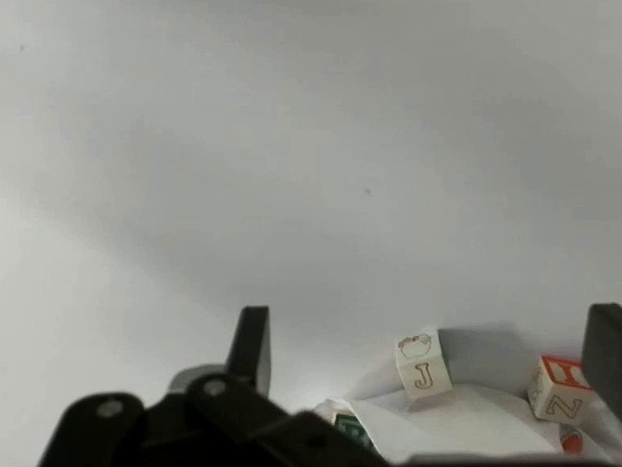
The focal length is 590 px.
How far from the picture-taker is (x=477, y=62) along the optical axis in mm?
327

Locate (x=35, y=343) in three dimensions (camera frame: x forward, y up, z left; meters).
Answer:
(0.436, -0.082, 0.204)

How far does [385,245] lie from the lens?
37.0cm

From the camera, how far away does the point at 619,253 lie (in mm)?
358

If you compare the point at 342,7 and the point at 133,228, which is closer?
the point at 342,7

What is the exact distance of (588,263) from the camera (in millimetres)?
362

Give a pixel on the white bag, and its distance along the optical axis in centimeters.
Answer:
(455,421), 37.1 centimeters

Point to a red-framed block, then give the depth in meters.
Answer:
[559,391], 0.365 meters

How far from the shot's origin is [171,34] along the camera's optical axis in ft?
1.11

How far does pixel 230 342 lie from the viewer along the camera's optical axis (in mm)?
413

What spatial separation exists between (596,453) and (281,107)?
11.87 inches

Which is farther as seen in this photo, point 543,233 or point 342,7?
point 543,233

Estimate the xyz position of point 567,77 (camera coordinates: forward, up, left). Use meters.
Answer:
(0.323, 0.085, -0.140)

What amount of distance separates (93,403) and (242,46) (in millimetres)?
269

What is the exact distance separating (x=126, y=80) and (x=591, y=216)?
0.944 ft

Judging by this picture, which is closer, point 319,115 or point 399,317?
point 319,115

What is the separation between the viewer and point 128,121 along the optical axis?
0.36 meters

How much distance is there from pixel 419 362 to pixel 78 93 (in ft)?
0.87

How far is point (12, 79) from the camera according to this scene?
14.18 inches
